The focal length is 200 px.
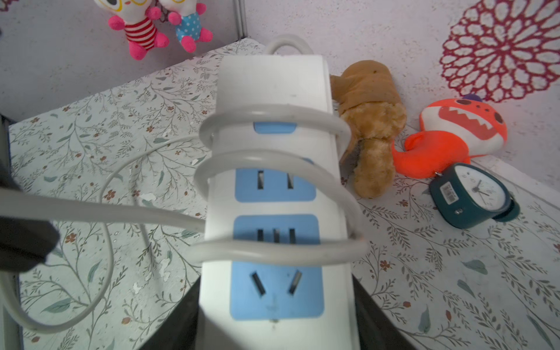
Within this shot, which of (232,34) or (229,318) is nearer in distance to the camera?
(229,318)

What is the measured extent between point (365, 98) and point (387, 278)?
0.272 m

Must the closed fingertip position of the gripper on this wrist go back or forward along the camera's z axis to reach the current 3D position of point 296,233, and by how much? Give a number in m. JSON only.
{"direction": "back", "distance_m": 0.018}

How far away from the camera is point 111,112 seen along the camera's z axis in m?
0.494

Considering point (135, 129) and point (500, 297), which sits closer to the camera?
point (500, 297)

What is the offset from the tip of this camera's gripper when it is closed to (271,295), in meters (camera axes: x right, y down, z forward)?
(-0.003, -0.010, -0.026)

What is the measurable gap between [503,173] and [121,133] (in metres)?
0.815

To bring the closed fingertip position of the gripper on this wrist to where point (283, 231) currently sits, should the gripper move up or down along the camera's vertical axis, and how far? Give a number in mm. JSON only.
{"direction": "up", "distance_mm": 29}

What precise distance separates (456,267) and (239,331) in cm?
36.4

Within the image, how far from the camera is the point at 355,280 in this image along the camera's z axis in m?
0.089

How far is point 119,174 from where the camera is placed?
385 mm

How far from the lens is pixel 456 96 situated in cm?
40.2

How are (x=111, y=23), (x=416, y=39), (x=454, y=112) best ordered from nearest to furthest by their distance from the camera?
(x=454, y=112), (x=416, y=39), (x=111, y=23)

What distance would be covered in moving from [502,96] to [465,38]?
0.390 ft

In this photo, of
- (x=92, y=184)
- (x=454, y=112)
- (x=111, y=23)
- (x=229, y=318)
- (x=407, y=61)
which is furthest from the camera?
(x=111, y=23)

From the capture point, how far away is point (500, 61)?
13.13 inches

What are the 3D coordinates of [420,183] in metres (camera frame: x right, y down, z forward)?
(0.271, 0.020, 0.372)

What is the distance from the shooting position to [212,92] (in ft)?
1.780

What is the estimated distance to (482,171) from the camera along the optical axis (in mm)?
319

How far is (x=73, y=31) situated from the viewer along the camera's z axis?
0.499 meters

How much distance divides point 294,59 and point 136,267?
0.343 metres

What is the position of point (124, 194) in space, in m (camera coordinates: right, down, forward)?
(-0.283, 0.040, 0.359)

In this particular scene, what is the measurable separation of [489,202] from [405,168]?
117mm

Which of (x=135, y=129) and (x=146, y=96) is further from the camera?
(x=146, y=96)

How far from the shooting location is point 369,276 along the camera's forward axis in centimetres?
28.2

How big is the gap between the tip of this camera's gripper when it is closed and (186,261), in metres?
0.254

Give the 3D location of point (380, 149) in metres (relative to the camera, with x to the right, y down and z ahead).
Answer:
(0.175, -0.035, 0.333)
